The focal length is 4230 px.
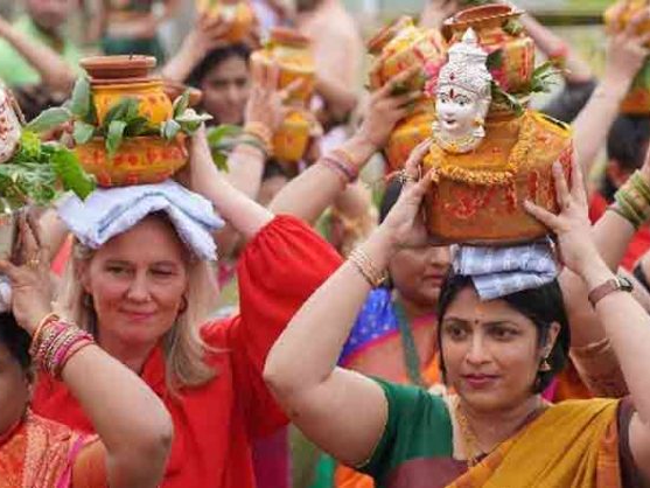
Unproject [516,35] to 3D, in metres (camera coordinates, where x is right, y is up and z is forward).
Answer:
(0.45, 0.49, 9.94)

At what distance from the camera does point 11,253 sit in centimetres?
936

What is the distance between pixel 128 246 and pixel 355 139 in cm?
144

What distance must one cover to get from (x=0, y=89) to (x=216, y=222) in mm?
1021

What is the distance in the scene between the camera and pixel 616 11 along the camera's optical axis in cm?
1412

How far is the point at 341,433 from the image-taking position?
921cm

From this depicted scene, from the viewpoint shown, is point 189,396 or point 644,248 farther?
point 644,248

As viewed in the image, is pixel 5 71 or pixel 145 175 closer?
pixel 145 175

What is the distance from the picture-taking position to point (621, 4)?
14131 millimetres

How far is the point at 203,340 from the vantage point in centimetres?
1061

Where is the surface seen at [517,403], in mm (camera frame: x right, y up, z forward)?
(419, -347, 9218)

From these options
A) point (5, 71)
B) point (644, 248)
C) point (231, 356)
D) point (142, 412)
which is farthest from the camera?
point (5, 71)

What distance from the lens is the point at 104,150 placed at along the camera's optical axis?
407 inches

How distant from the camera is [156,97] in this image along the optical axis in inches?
414

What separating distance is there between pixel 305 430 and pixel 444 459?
31cm

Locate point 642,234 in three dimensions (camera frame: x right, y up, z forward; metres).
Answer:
(1.17, 0.04, 15.58)

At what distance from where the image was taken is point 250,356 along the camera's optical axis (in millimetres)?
10407

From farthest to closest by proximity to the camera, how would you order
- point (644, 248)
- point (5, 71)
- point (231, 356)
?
point (5, 71), point (644, 248), point (231, 356)

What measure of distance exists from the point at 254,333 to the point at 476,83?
139 cm

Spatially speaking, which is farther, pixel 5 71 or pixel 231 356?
pixel 5 71

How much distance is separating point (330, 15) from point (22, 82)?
4417 millimetres

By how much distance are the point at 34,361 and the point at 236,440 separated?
127 cm

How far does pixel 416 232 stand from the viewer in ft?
30.6
